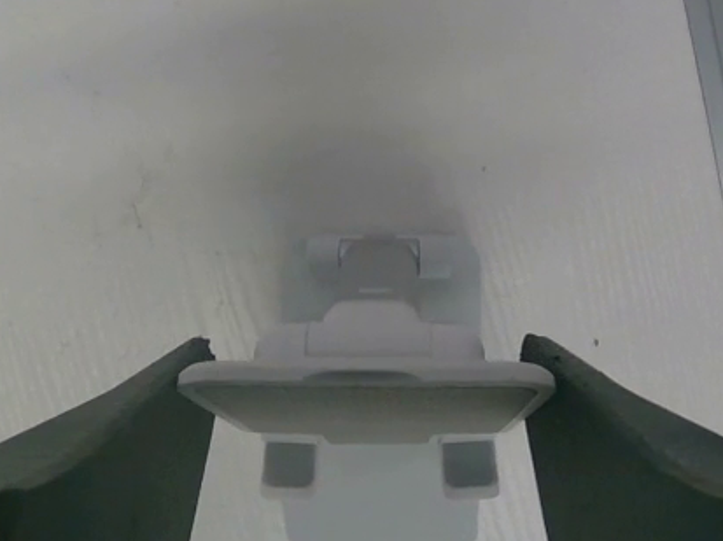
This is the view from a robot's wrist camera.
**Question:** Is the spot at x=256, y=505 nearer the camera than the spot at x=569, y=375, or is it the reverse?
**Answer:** When the spot at x=256, y=505 and the spot at x=569, y=375 are compared by distance to the camera, the closer is the spot at x=569, y=375.

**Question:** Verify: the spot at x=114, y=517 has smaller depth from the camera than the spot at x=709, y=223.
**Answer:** Yes

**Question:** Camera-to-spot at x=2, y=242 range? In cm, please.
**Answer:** Relative to the camera, the spot at x=2, y=242 sits at a depth of 23.3 cm.

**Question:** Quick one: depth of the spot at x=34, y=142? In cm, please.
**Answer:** From where the picture was taken, the spot at x=34, y=142 is about 23.0 cm away.

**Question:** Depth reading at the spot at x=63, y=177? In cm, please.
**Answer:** The z-distance from the camera to the spot at x=63, y=177 is 23.1 cm.

